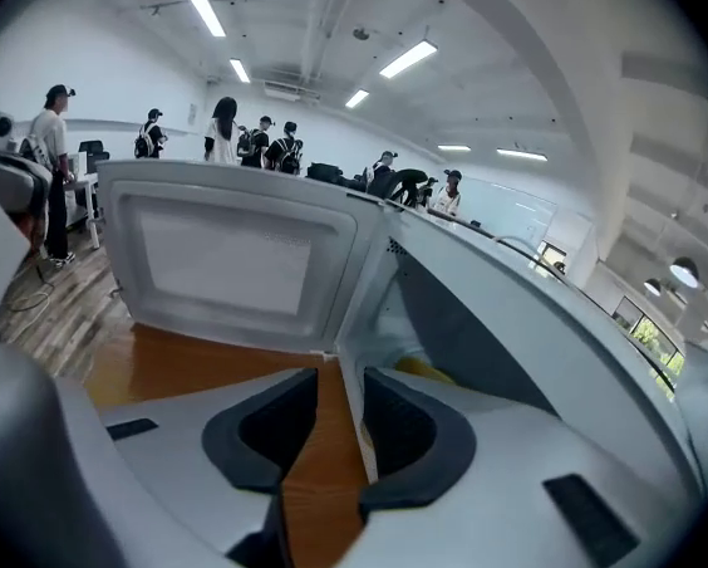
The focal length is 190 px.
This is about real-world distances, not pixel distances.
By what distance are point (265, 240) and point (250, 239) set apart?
0.056 ft

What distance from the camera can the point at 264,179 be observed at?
0.504 ft

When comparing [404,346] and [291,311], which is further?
[404,346]

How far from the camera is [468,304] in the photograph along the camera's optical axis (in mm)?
107

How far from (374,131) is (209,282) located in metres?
5.71

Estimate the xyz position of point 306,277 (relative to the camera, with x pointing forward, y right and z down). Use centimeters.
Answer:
(22.7, -5.7, -0.8)

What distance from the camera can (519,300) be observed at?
0.08m

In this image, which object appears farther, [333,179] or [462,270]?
[333,179]

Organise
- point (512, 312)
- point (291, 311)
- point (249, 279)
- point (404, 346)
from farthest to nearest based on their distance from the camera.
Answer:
point (404, 346) → point (291, 311) → point (249, 279) → point (512, 312)

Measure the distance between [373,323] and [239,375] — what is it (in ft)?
0.70

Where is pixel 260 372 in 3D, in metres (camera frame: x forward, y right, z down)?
(0.249, -0.136, 0.132)

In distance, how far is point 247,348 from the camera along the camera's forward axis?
27.0cm

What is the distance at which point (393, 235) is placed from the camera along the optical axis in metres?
0.19

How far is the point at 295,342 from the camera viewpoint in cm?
28.4

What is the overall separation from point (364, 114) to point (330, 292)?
18.821 feet

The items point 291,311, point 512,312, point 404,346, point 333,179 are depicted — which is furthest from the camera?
point 333,179

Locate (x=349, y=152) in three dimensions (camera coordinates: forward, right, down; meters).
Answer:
(4.330, -0.079, -3.406)

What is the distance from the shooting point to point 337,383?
10.93 inches

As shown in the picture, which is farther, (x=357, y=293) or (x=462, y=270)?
(x=357, y=293)

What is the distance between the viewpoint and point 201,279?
200 mm

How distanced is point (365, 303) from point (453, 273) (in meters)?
0.15

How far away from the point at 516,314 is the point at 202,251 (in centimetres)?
27.9

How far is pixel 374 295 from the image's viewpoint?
250 millimetres
